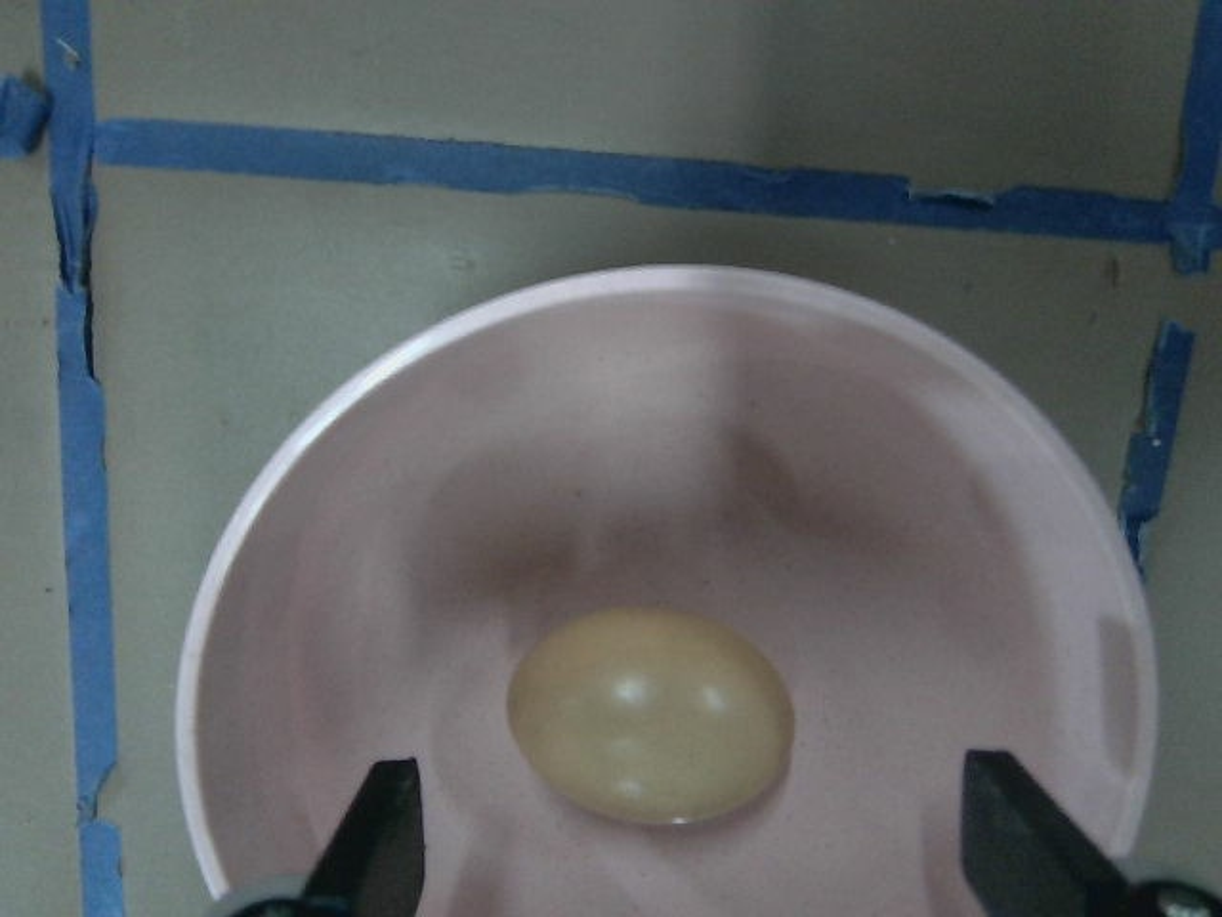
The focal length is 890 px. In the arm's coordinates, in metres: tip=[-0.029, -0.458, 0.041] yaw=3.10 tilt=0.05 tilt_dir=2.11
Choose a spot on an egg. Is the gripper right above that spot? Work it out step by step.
Egg: at (646, 711)
Spot straight below the gripper: (681, 763)
Error right in the picture ~ -0.006 m
Error up in the picture ~ 0.011 m
Picture right, in the arm's axes = (cos(yaw), sin(yaw)) = (cos(3.10), sin(3.10)) = (-0.999, 0.042)
Picture up, in the arm's axes = (-sin(yaw), cos(yaw)) = (-0.042, -0.999)
Move = error right * picture right + error up * picture up = -0.006 * (-0.999, 0.042) + 0.011 * (-0.042, -0.999) = (0.006, -0.011) m
Target = tip + move = (-0.029, -0.458) + (0.006, -0.011) = (-0.023, -0.469) m
Distance to move = sqrt(0.006**2 + (-0.011)**2) = 0.013 m
Lined up (within 0.02 m)? 0.013 < 0.02, so yes
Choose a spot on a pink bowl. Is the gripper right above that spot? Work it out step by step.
Pink bowl: at (757, 449)
Spot straight below the gripper: (681, 763)
Error right in the picture ~ 0.020 m
Error up in the picture ~ 0.055 m
Picture right, in the arm's axes = (cos(yaw), sin(yaw)) = (cos(3.10), sin(3.10)) = (-0.999, 0.042)
Picture up, in the arm's axes = (-sin(yaw), cos(yaw)) = (-0.042, -0.999)
Move = error right * picture right + error up * picture up = 0.020 * (-0.999, 0.042) + 0.055 * (-0.042, -0.999) = (-0.022, -0.054) m
Target = tip + move = (-0.029, -0.458) + (-0.022, -0.054) = (-0.051, -0.512) m
Distance to move = sqrt((-0.022)**2 + (-0.054)**2) = 0.058 m
Lined up (within 0.02 m)? 0.058 >= 0.02, so no
